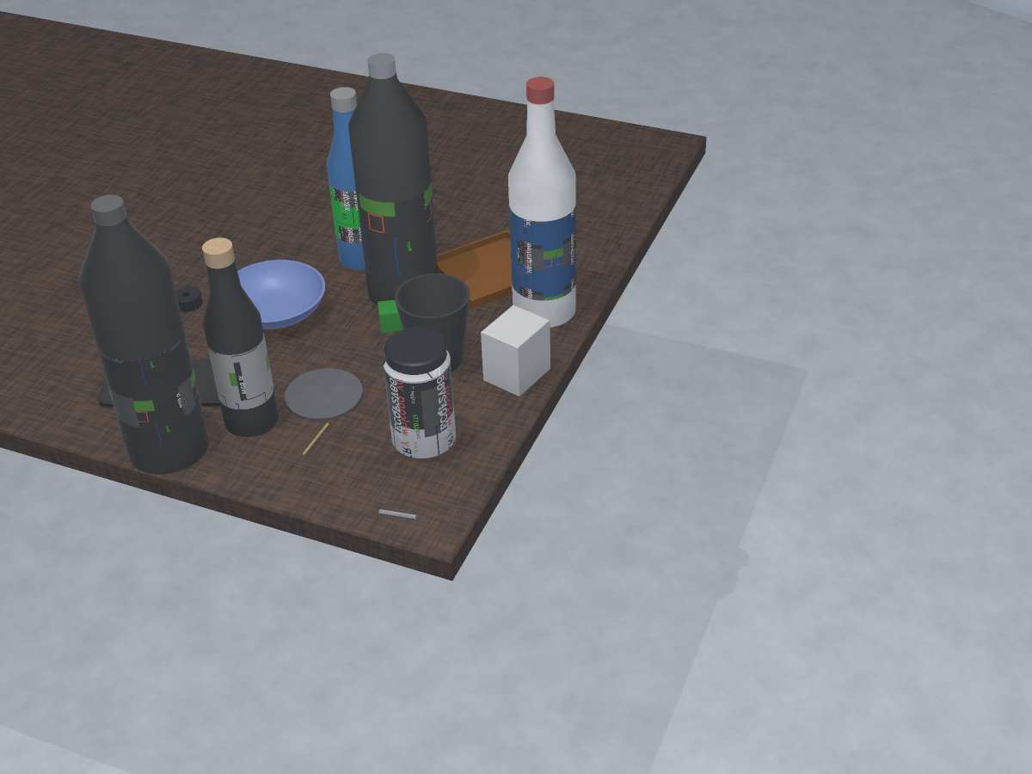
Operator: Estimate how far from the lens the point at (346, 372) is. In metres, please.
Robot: 1.61
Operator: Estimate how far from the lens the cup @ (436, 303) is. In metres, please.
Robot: 1.62
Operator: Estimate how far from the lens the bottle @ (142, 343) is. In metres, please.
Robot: 1.39
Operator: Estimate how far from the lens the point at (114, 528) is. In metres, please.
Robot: 2.34
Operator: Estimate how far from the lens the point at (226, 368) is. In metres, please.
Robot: 1.48
